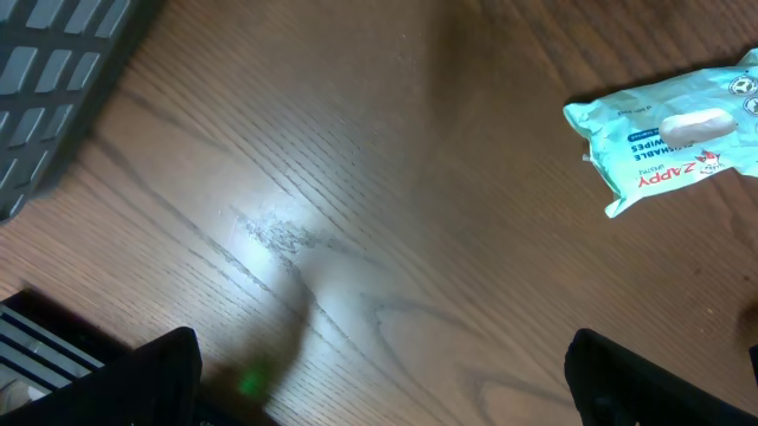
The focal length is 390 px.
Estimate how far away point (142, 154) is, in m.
0.283
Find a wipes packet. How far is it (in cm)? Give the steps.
Position in the image: (669, 130)
Edge pixels: (661, 82), (691, 183)
Size in the image = √((691 - 661)² + (183 - 82)²) = 105 px
Physical size ≈ 6.9 cm
Depth = focal length × physical size / size in the image = 390 × 6.9 / 105 = 25.6 cm
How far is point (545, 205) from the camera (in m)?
0.288
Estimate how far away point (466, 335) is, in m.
0.319
